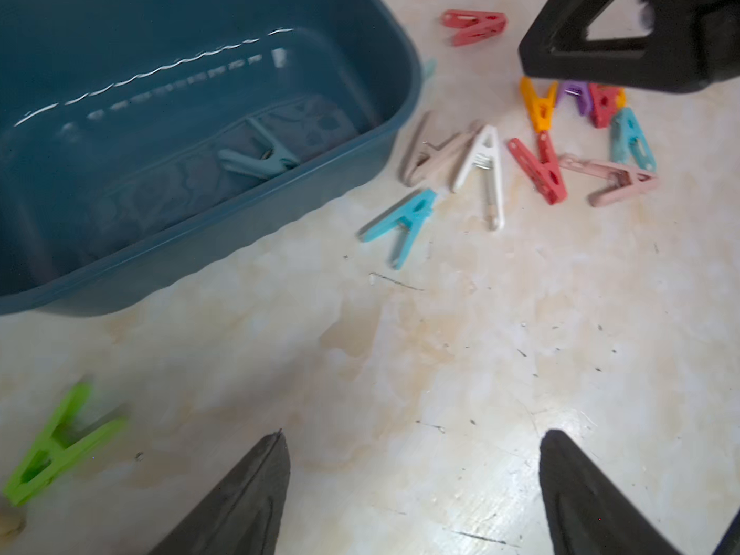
- What's the move from fingertips to the yellow clothespin located at 539,105, per gripper axis?
A) right 11 centimetres, down 6 centimetres and forward 24 centimetres
B) right 11 centimetres, up 6 centimetres and forward 24 centimetres
C) left 11 centimetres, down 6 centimetres and forward 24 centimetres
D) left 11 centimetres, up 6 centimetres and forward 24 centimetres
- B
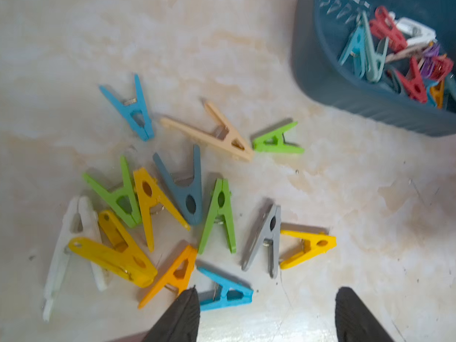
- What's the move from fingertips to the blue clothespin located at 132,109, per gripper axis?
A) left 10 centimetres, up 4 centimetres and forward 12 centimetres
B) right 10 centimetres, down 4 centimetres and forward 12 centimetres
C) right 10 centimetres, up 4 centimetres and forward 12 centimetres
D) left 10 centimetres, down 4 centimetres and forward 12 centimetres
- A
